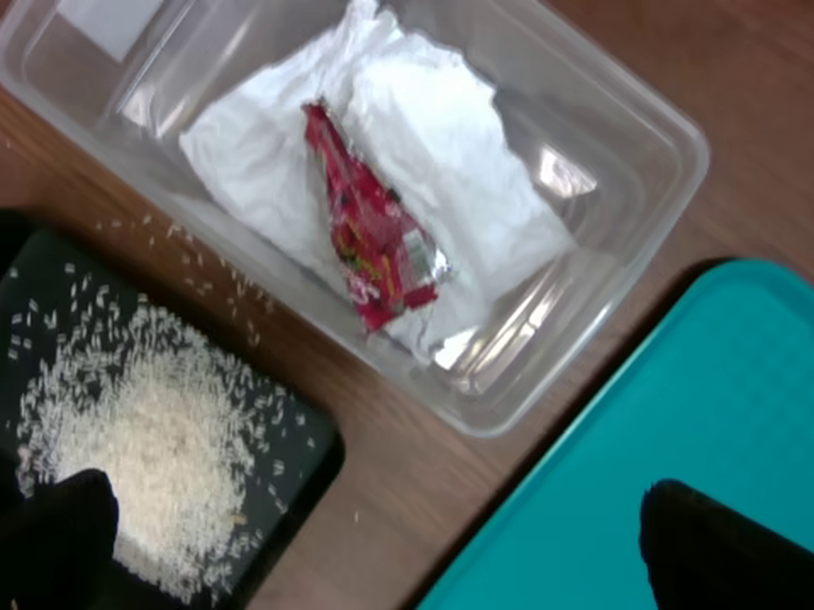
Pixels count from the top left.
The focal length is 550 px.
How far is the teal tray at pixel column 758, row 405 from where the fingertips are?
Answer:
Around 375 mm, I'd say.
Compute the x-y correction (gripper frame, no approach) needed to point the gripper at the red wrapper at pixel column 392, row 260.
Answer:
Shift 6 mm to the right and 43 mm down.
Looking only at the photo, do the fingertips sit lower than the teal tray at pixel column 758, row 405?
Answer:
Yes.
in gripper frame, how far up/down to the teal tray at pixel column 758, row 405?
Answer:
The up/down move of the end effector in its own frame that lines it up with the teal tray at pixel column 758, row 405 is 150 mm down.
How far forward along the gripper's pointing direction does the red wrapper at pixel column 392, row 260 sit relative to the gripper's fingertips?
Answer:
Approx. 226 mm.
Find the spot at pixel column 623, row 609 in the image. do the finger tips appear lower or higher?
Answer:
In the image, the finger tips appear higher than the spot at pixel column 623, row 609.
